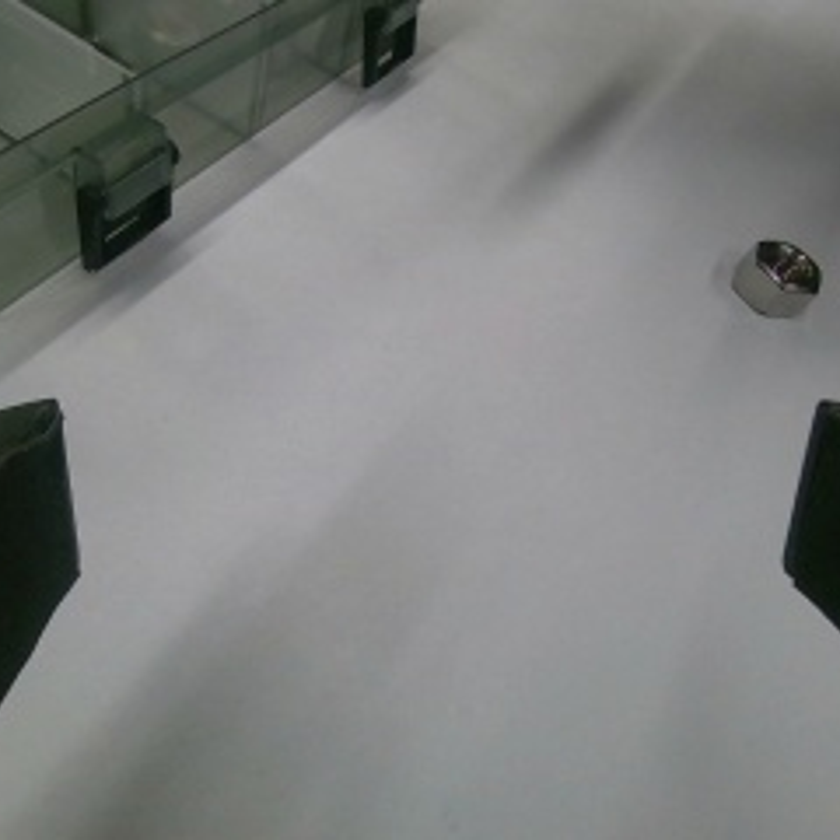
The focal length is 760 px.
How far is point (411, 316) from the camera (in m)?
0.197
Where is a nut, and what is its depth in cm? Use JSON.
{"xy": [775, 281], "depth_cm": 21.9}
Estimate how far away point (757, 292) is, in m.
0.224
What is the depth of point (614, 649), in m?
0.157
